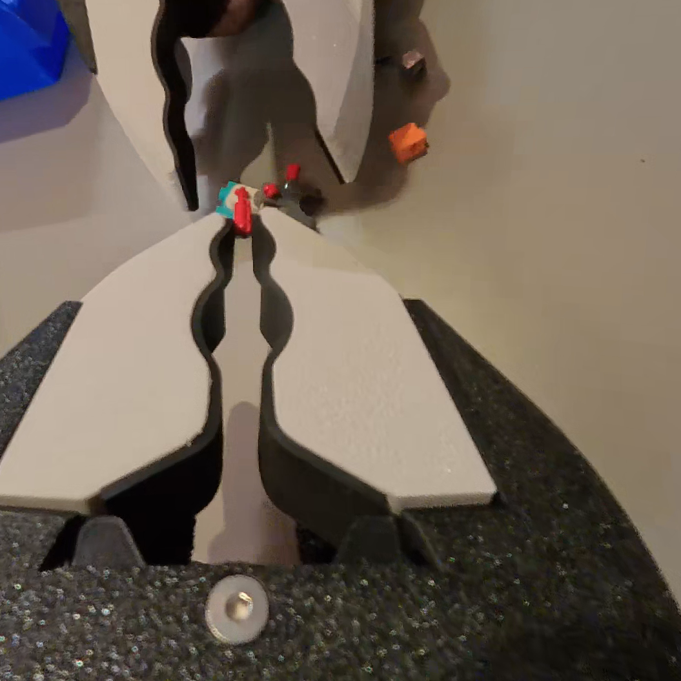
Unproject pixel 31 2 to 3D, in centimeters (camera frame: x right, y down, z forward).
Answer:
(-14.1, -15.5, 19.4)

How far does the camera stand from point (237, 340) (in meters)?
0.178

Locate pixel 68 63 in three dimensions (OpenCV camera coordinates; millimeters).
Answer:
(-147, -150, 238)

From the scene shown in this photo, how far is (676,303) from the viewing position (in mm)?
155

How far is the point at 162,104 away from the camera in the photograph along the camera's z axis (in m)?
0.151

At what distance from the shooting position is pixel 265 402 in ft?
0.257

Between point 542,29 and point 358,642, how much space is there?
0.202m

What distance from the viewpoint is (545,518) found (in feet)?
0.235

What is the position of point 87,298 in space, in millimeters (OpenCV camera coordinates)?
(-47, -8, 89)

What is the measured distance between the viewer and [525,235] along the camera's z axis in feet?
0.550

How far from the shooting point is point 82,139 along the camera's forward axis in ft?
0.722

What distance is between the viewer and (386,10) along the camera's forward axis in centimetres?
20.1

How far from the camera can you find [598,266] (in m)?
0.161
